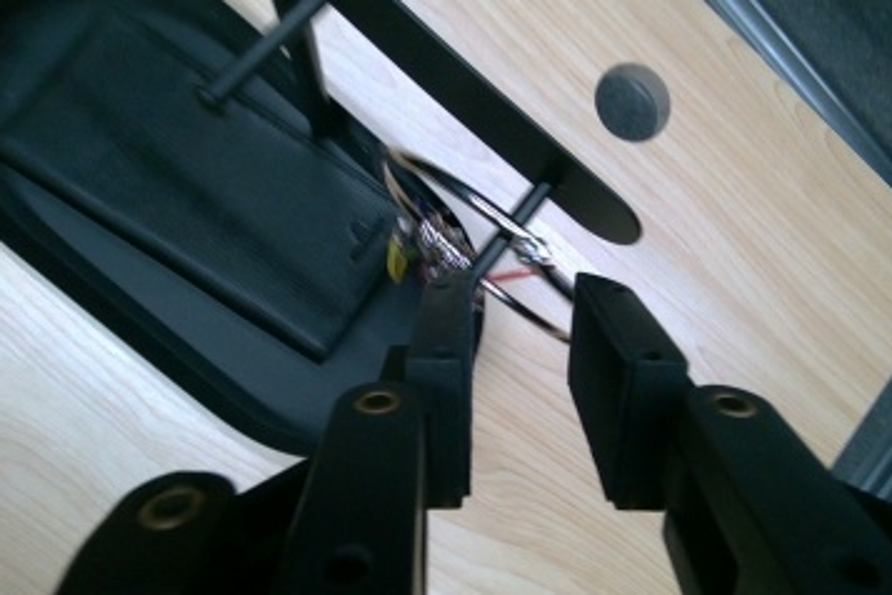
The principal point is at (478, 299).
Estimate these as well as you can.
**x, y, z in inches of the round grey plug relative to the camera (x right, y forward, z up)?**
(3.8, 13.1, 4.8)

